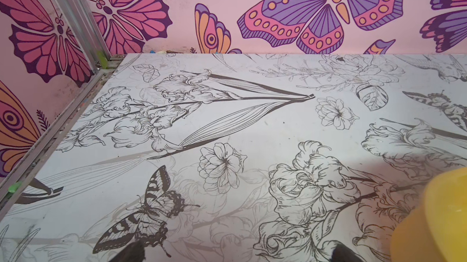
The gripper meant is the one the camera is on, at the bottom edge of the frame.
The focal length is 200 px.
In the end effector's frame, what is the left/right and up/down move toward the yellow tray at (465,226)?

20.2 cm right and 5.3 cm down

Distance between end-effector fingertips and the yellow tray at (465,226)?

21.8 cm

